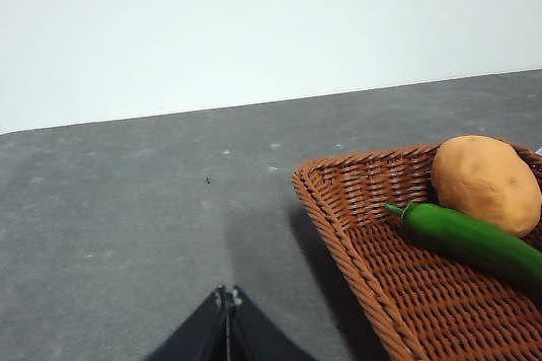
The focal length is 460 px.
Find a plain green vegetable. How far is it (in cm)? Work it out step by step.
Location: (444, 230)
Edges: (459, 260), (477, 220)
Size in pixels = √((477 − 459)² + (260 − 220)²) = 44 px
Physical size ≈ 3.1 cm
Distance = focal length × physical size ÷ size in pixels = 460 × 3.1 ÷ 44 = 32.4 cm
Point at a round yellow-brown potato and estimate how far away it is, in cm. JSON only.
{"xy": [481, 179], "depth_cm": 33.2}
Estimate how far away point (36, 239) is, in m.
0.44
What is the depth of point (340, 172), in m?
0.39
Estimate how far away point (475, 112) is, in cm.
64.9
